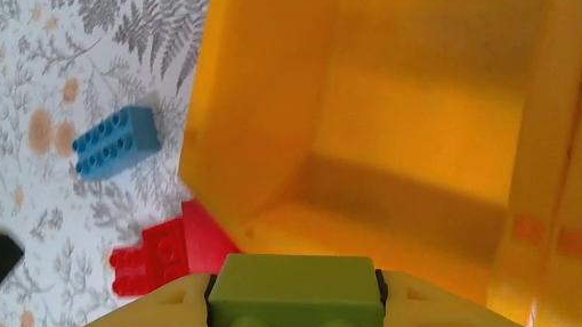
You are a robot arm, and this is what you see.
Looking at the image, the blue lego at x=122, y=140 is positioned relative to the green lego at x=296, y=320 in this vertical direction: up.
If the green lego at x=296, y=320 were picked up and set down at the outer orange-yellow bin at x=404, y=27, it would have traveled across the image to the right.
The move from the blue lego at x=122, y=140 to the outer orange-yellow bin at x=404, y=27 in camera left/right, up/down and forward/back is 157 mm to the right, 53 mm up and 83 mm back.
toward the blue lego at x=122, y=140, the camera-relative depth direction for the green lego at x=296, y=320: farther
